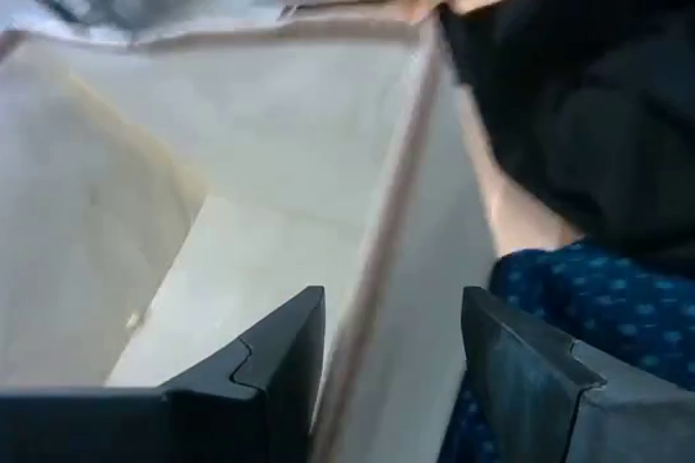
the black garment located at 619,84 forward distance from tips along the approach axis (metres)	0.185
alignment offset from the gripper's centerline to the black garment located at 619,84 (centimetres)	15.4 to the right, 5.7 up
